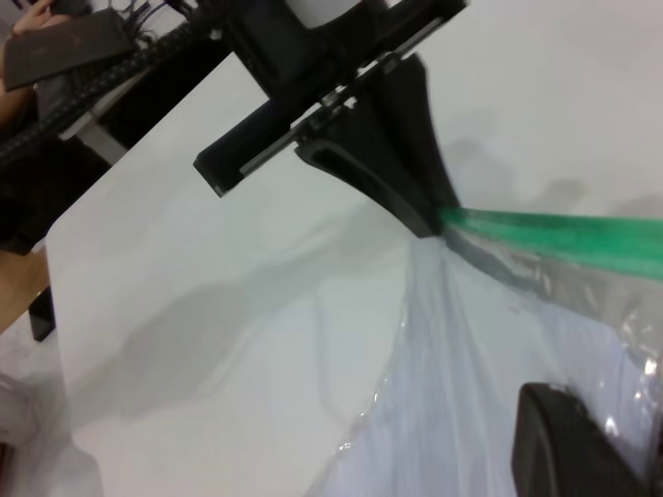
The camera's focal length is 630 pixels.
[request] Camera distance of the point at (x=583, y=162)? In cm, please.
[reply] That's 42.7cm.
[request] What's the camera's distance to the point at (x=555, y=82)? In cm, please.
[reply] Roughly 48.3cm from the viewpoint.
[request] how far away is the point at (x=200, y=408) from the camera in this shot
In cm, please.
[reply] It's 51.0cm away.
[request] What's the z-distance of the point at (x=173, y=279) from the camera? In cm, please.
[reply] The depth is 63.7cm.
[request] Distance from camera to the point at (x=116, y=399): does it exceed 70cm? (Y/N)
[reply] N
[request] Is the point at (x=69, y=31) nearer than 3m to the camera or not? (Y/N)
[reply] Y
